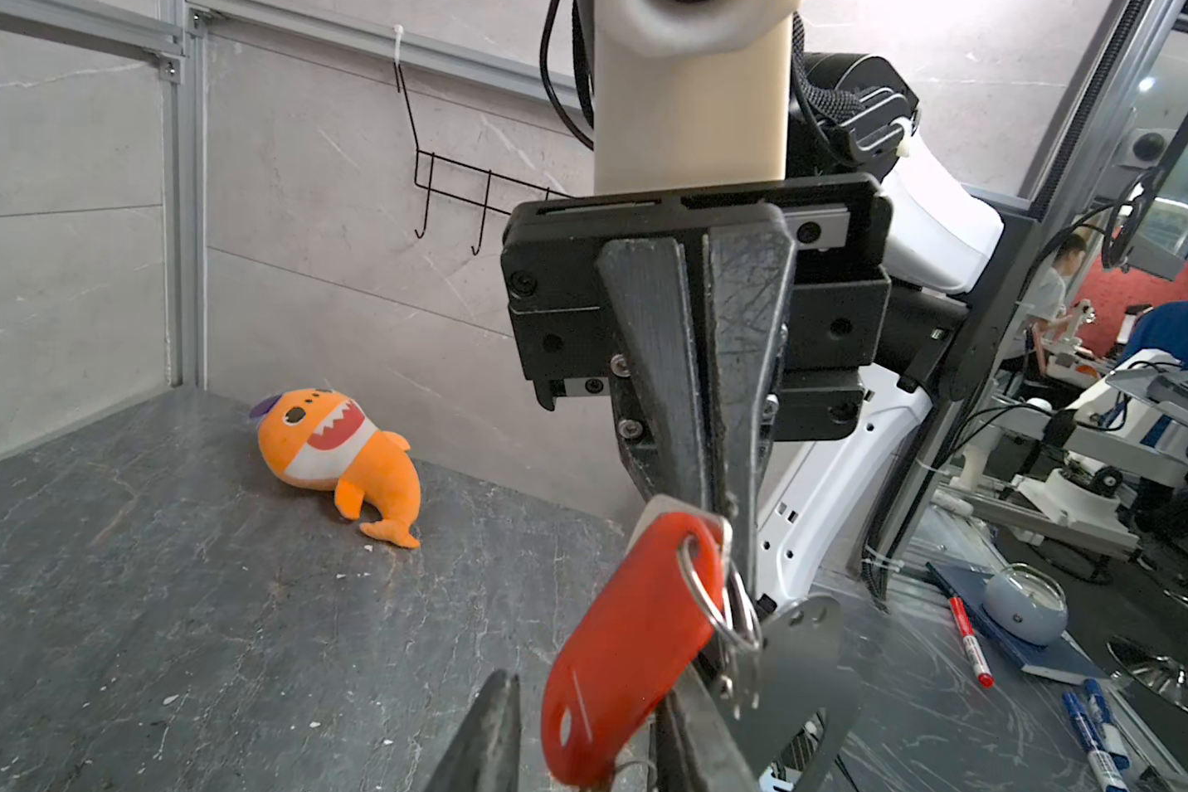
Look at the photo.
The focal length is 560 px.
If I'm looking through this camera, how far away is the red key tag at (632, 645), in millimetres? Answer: I'd estimate 87 mm.
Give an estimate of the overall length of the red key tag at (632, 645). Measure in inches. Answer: Approximately 1.7 in.
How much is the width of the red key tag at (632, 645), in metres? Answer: The red key tag at (632, 645): about 0.018 m.
